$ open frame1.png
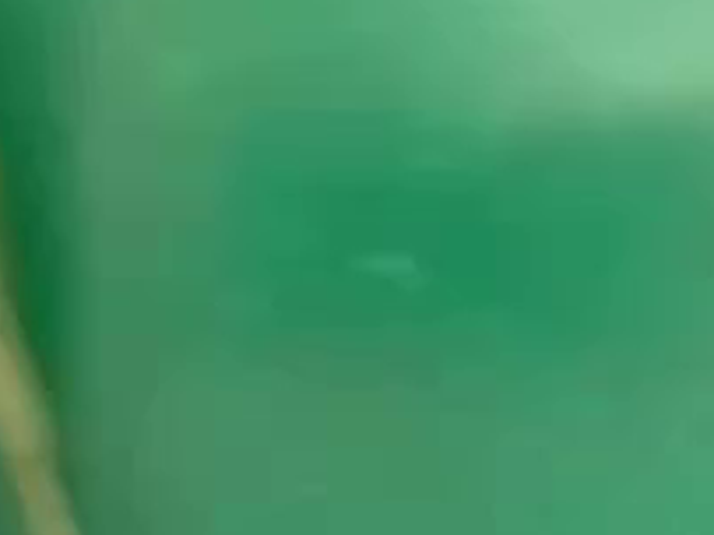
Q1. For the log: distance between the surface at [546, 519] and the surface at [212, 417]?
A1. 5.2 cm.

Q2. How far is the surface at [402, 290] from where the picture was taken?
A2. 15.9 cm.

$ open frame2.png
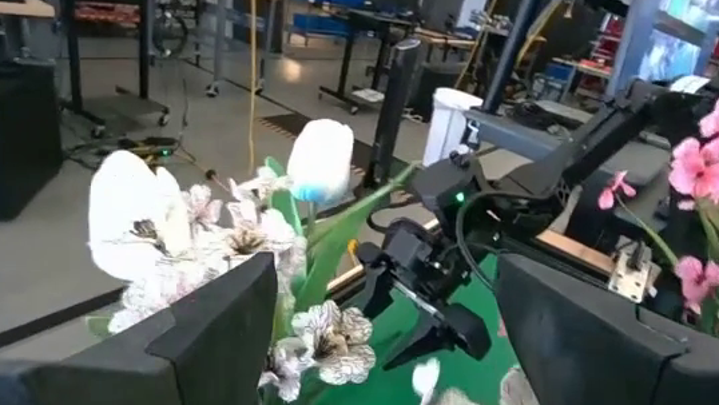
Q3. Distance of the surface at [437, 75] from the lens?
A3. 440.1 cm.

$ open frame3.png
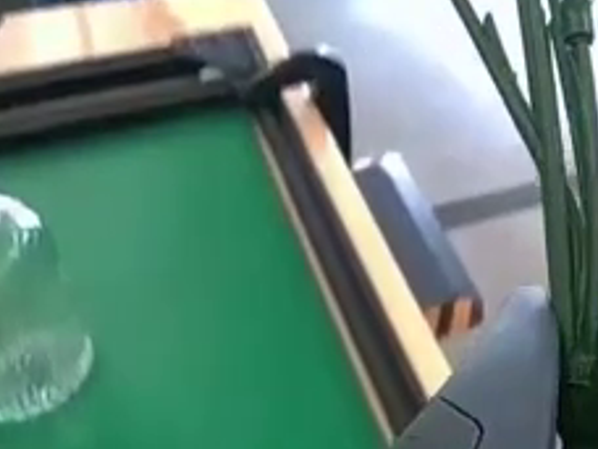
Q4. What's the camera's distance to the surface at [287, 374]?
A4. 47.0 cm.

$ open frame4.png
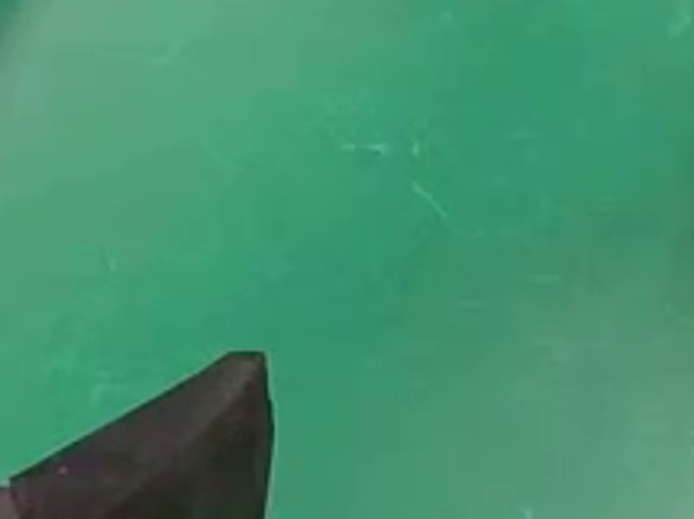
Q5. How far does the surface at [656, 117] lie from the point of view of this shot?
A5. 34.5 cm.

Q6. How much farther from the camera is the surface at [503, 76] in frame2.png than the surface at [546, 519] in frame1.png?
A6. 97.6 cm.

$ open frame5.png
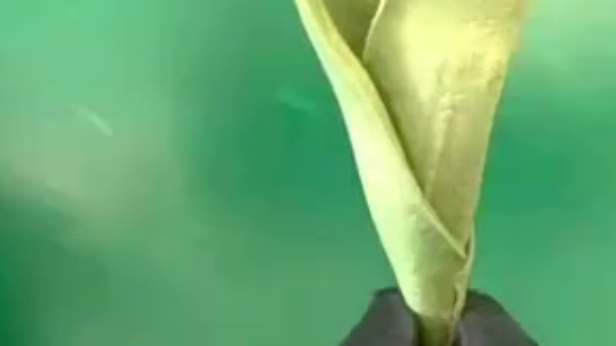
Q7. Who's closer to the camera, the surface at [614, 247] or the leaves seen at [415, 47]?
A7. The leaves seen at [415, 47].

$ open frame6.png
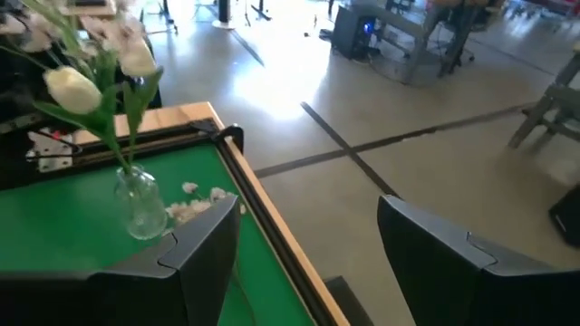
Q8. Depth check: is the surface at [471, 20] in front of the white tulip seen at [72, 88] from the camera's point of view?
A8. No.

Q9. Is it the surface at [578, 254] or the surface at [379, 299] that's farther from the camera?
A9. The surface at [578, 254].

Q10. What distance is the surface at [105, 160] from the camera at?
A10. 58.8 cm.

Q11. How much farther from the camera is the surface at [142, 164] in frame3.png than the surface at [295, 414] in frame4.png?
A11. 31.2 cm.

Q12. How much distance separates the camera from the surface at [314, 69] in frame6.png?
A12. 311.3 cm.

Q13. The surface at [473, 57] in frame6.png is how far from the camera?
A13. 385.6 cm.

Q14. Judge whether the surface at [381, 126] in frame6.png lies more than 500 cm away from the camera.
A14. No.

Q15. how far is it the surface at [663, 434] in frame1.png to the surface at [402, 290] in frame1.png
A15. 4.3 cm.

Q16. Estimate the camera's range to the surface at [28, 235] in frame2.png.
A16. 182.5 cm.

